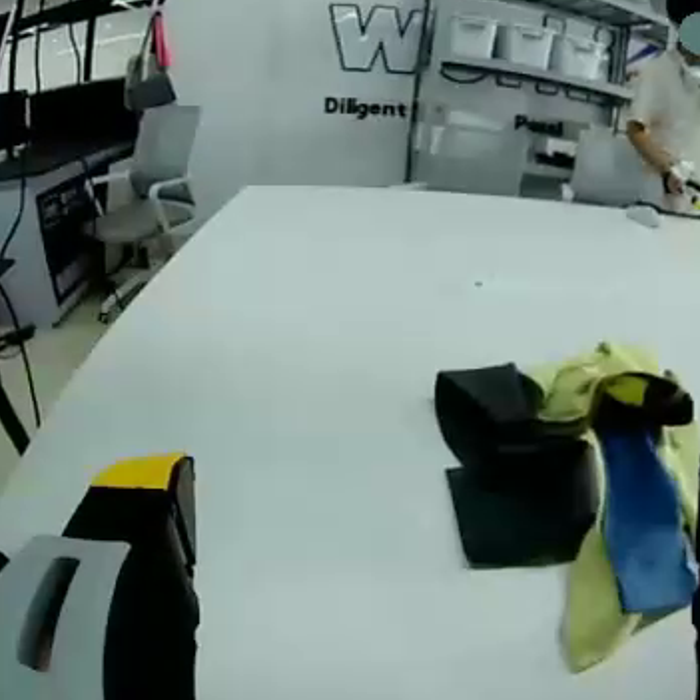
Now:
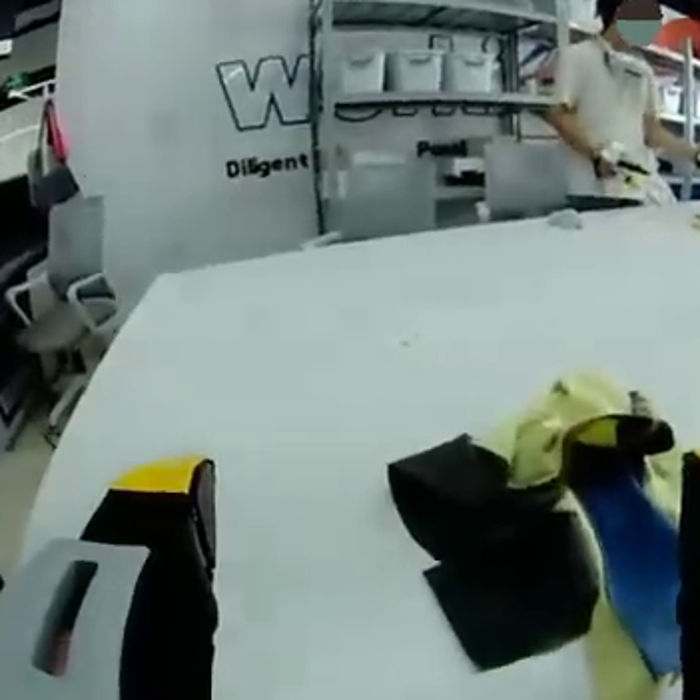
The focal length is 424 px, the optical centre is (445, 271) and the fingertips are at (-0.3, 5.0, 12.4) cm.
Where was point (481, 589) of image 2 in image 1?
[493, 496]
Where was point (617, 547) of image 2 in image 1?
[621, 490]
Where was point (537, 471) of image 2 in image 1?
[567, 409]
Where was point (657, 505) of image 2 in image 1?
[665, 466]
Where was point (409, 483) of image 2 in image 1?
[454, 392]
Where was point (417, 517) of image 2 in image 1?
[454, 422]
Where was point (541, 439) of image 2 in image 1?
[577, 383]
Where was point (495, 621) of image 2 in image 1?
[497, 527]
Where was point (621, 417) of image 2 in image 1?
[652, 379]
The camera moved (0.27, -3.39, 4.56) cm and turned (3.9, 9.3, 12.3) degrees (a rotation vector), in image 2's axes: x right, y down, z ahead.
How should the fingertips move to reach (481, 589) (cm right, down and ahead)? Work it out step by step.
In image 1: (493, 496)
Lens distortion: too large to triangulate
Depth by eye ≈ 21.6 cm
Right of the camera ≈ 2.3 cm
Down from the camera ≈ 20.4 cm
Offset = (right, down, depth) − fingertips = (2.3, 20.4, 21.6) − (-0.3, 5.0, 12.4) = (2.6, 15.4, 9.2) cm
Is that point where the fingertips would close? no
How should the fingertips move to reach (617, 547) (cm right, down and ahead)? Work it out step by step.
In image 1: (621, 490)
Lens distortion: too large to triangulate
Depth by eye ≈ 21.3 cm
Right of the camera ≈ 11.0 cm
Down from the camera ≈ 17.7 cm
Offset = (right, down, depth) − fingertips = (11.0, 17.7, 21.3) − (-0.3, 5.0, 12.4) = (11.3, 12.7, 8.9) cm
Is that point where the fingertips would close? no
